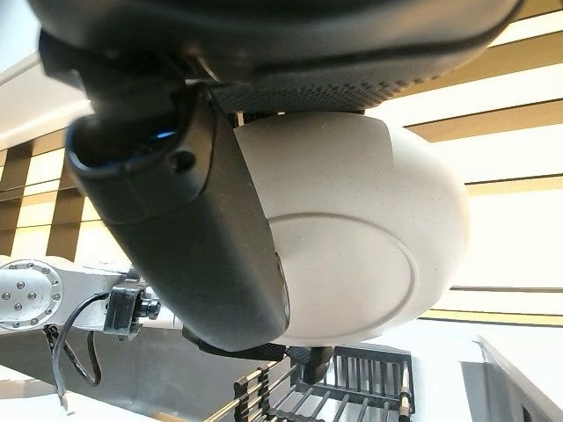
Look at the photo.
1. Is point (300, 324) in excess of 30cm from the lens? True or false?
false
